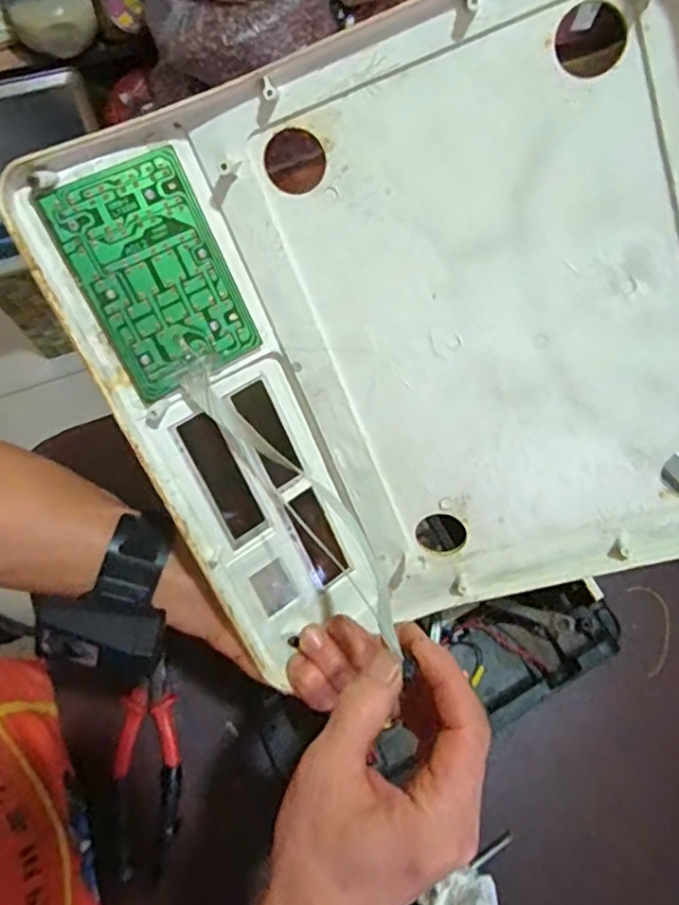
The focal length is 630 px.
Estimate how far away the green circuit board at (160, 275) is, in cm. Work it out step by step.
Endpoints: (111, 166), (216, 369)
True span ≈ 11.6 cm
Span in pixels = √((216 − 111)² + (369 − 166)²) = 229 px
Depth = focal length × true span / span in pixels = 630 × 11.6 / 229 = 31.9 cm
